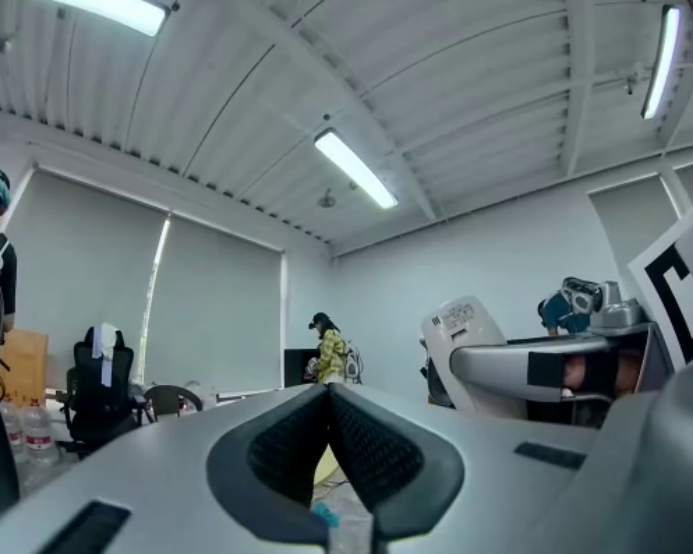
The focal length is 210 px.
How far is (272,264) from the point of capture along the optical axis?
3.615 metres

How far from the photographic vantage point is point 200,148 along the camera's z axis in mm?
1879

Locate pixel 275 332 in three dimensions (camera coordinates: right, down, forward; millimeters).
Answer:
(-1191, 943, 3345)

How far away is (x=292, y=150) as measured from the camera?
214.9cm

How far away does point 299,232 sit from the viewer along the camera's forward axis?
3864 millimetres

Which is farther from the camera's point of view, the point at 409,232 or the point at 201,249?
the point at 409,232

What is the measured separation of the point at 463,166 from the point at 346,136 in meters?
1.648

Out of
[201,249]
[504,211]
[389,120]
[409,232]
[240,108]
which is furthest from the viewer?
[409,232]

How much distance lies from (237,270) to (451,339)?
3.371 metres

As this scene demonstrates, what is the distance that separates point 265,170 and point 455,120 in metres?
2.272

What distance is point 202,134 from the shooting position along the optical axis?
1.724 meters

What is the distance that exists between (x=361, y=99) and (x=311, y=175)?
1144 millimetres

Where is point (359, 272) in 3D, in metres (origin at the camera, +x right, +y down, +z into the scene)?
(0.256, -0.086, 4.265)

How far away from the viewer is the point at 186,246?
2.429 m

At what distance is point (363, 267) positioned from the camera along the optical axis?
13.907 feet

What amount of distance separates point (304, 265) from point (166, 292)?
7.881 feet

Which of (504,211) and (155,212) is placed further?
(504,211)

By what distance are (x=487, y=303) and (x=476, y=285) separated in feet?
1.065

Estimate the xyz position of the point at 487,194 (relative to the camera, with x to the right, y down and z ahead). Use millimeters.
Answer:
(2231, -1300, 2930)

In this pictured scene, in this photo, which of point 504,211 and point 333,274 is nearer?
point 504,211

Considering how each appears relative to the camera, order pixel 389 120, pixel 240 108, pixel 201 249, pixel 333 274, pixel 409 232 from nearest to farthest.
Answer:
1. pixel 240 108
2. pixel 389 120
3. pixel 201 249
4. pixel 409 232
5. pixel 333 274

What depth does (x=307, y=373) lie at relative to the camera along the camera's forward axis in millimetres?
2776

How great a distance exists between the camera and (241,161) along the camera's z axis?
7.176 feet
